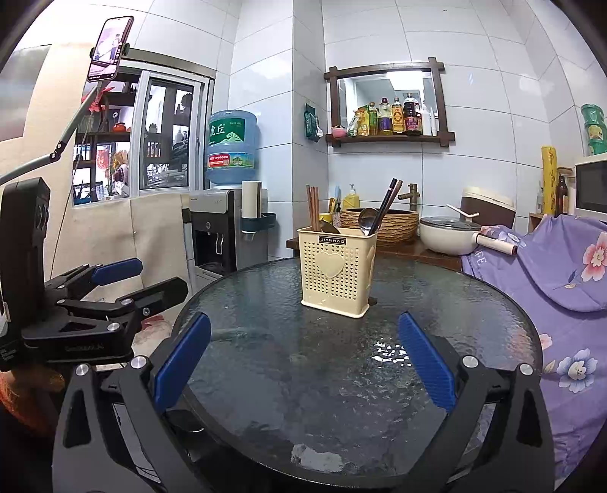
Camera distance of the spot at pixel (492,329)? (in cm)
31.3 cm.
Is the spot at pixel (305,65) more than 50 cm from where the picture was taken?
Yes.
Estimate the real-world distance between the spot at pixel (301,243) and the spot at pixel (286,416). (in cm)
30.7 cm.
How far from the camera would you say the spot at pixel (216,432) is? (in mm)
167 mm.
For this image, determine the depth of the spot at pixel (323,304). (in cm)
45.2 cm.
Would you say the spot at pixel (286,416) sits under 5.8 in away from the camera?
No.
